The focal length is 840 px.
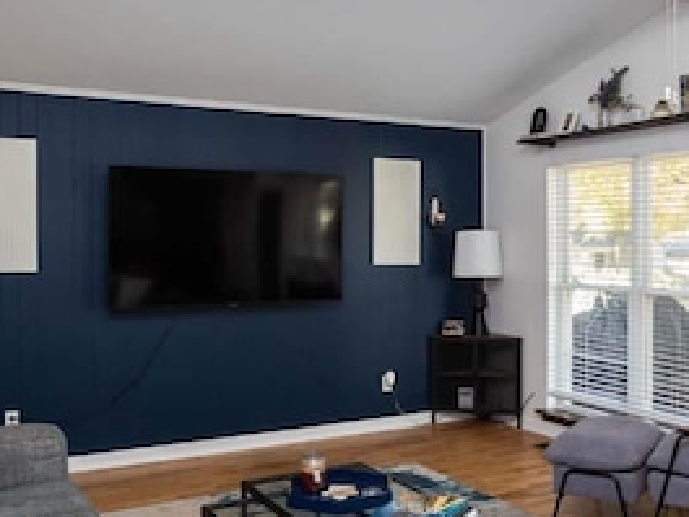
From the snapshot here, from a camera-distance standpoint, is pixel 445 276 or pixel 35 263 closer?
pixel 35 263

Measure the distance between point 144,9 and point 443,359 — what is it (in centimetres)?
320

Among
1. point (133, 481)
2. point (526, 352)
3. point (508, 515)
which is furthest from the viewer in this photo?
point (526, 352)

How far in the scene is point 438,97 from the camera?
586 centimetres

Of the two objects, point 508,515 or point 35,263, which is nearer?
point 508,515

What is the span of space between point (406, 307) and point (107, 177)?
2.26 m

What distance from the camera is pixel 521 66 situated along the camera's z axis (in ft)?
18.0

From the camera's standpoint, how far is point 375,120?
6.10 m

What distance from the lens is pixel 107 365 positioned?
5.31m

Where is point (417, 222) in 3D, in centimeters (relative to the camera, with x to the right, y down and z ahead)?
(56, -26, 626)

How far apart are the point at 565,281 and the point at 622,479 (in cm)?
217

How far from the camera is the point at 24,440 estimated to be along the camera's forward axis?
3.32m

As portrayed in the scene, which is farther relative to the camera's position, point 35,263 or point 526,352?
point 526,352

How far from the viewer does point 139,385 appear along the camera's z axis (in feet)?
17.7

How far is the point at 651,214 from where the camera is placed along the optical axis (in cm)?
507

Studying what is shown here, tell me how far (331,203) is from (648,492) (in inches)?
113

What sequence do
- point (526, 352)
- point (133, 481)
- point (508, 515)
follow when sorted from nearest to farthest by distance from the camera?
point (508, 515) → point (133, 481) → point (526, 352)

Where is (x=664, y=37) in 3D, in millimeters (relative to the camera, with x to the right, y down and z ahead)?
(1908, -1309, 4872)

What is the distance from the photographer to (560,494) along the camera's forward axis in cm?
400

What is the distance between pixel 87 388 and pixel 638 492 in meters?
3.28

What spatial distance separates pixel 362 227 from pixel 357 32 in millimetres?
1640

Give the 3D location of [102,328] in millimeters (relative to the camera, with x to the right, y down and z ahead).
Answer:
(-1442, 438, 5311)

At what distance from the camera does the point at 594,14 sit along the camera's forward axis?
4.87 meters
